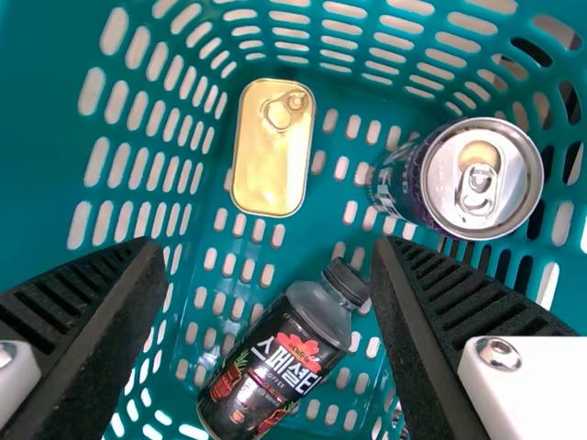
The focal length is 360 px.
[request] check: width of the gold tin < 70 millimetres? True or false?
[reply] True.
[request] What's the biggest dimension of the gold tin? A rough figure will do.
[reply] 100 millimetres.
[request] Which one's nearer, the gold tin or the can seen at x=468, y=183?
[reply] The can.
